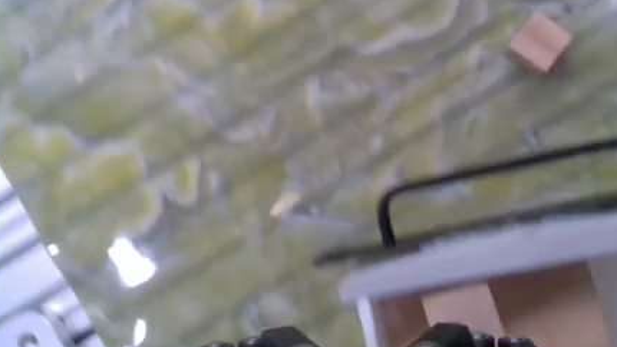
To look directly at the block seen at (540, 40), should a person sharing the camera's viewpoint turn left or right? right
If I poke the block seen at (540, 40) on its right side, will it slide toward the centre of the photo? yes
